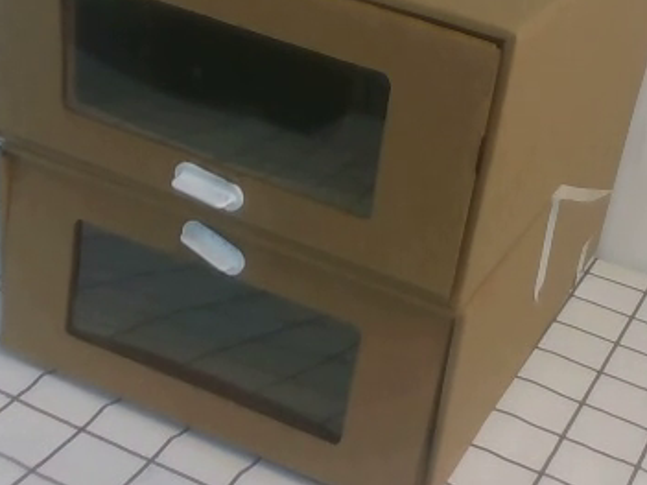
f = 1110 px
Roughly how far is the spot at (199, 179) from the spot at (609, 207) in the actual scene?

40.4 cm

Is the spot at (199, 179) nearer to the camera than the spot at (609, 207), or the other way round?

The spot at (199, 179)

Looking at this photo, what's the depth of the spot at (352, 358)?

57.5 cm

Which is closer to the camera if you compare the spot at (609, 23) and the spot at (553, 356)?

The spot at (609, 23)

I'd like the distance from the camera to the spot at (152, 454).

63.4 cm

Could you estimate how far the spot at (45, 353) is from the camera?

68.5 cm

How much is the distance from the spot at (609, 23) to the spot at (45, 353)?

38.3 cm

